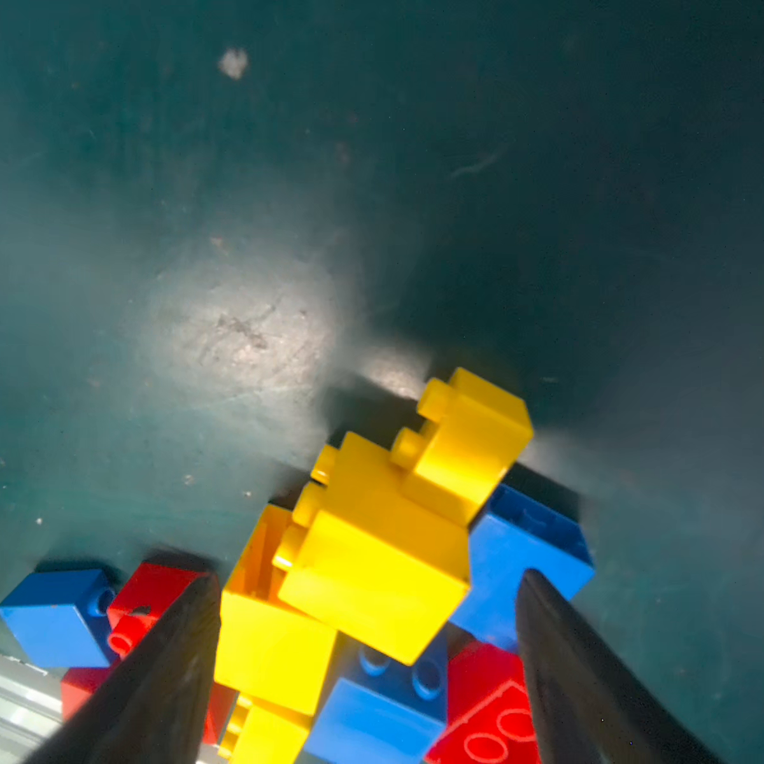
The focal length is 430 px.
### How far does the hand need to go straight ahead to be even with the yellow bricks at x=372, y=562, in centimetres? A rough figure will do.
~1 centimetre

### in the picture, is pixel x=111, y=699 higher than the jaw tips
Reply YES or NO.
NO

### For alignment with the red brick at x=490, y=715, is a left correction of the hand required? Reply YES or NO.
NO

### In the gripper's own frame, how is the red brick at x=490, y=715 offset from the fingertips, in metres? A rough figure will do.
right 0.04 metres; down 0.06 metres; forward 0.01 metres

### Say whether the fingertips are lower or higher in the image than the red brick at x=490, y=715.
higher

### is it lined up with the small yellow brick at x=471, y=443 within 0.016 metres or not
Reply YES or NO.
NO

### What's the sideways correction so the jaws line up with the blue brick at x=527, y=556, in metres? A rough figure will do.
right 0.05 metres

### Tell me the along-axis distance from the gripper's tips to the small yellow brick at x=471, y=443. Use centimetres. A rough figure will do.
~2 centimetres

